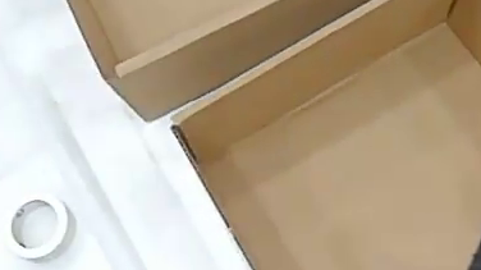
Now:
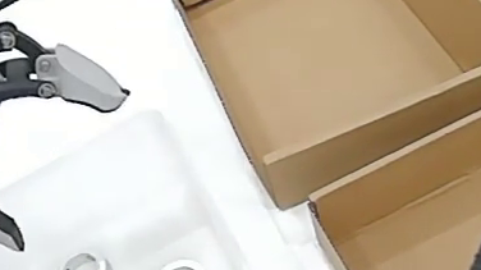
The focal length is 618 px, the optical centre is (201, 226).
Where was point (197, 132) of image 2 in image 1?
[41, 24]
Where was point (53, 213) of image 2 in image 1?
out of view
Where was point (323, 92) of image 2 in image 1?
out of view
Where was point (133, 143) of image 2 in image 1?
out of view
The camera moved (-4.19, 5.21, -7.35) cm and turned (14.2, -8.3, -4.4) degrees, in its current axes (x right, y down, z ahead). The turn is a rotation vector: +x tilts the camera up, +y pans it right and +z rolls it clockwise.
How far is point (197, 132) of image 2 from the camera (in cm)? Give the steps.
In image 1: (41, 24)
Lens distortion: small
Without the rotation = (41, 24) rotated by (-14.2, 8.3, 4.4) degrees = (148, 179)
Shift in x = 148 - 197 = -49 px
Pixels from centre = 148 - 201 = -53 px
Depth = (focal length * move right - pixels from centre * move ahead) / shift = (618 * (-4.19) - (-53) * (-7.35)) / (-49) = (-2589.42 - 389.55) / (-49) = -2978.97 / (-49) = 60.8 cm
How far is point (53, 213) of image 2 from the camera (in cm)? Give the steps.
In image 1: out of view, so can't triangulate
Depth ≈ 61.2 cm
